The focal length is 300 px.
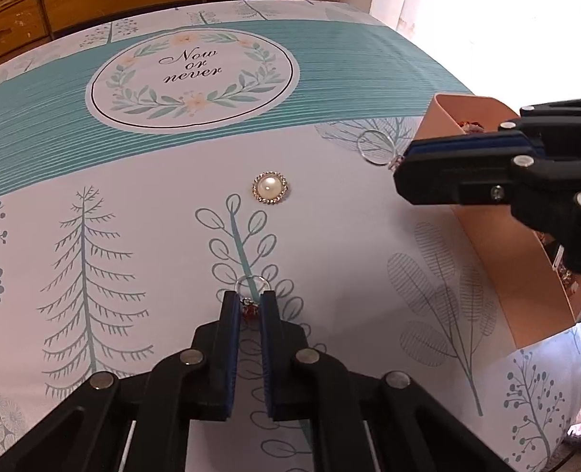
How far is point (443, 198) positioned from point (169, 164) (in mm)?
150

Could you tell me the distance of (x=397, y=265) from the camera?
15.4 centimetres

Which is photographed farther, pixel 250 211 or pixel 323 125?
pixel 323 125

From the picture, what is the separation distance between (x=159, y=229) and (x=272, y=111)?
0.12 m

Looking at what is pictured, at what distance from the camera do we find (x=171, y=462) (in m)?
0.04

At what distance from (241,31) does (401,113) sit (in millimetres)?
208

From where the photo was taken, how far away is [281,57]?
0.25 meters

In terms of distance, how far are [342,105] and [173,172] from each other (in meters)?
0.14

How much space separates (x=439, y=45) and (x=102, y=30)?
0.59 metres

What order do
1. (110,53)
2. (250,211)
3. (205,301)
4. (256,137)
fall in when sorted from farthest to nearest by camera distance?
(110,53), (256,137), (250,211), (205,301)

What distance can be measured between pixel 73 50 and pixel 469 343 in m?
0.48

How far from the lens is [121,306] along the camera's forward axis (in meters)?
0.12

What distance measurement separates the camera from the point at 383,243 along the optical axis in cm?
15.9

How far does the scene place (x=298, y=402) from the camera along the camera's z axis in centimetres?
7.0

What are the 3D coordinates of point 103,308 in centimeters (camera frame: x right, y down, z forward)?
(-8.8, 3.6, 11.7)

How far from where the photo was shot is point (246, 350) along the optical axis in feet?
0.40

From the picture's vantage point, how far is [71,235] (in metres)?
0.13

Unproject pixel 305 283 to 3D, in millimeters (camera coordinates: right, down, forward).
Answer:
(8, 23, 141)

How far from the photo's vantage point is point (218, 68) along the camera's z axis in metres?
0.23

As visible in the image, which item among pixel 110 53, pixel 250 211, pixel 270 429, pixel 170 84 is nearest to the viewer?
pixel 270 429

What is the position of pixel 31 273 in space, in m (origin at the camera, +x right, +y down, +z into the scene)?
(-0.141, 0.024, 0.115)

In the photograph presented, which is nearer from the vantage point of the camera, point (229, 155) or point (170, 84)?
point (229, 155)

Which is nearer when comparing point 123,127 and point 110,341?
point 110,341
